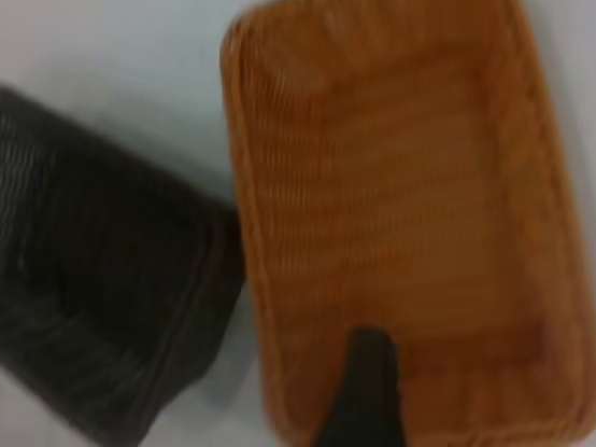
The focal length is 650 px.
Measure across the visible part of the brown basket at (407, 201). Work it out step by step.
True span ≈ 19.5 cm
Edges: (243, 227), (566, 180)
Apparent span = √((566 - 243)² + (227 - 180)²) = 326 px
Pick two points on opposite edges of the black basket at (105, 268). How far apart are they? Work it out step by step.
True span ≈ 18.6 cm
Edges: (13, 371), (130, 156)
Apparent span = √((130 - 13)² + (371 - 156)²) = 245 px
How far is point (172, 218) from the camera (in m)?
0.559
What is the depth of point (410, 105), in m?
0.503
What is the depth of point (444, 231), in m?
0.475
